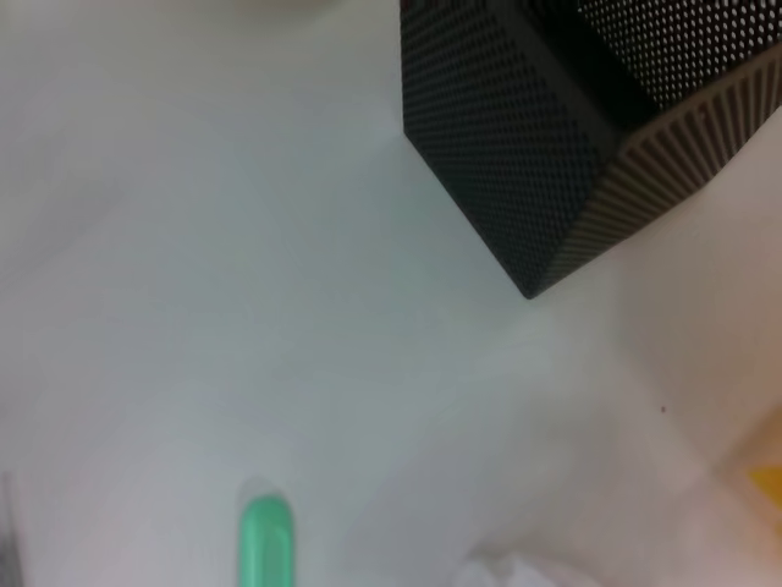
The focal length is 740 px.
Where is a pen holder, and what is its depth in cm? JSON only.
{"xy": [574, 122], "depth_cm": 13.4}
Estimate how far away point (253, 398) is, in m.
0.222
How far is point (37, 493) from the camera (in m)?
0.217
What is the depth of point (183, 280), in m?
0.233
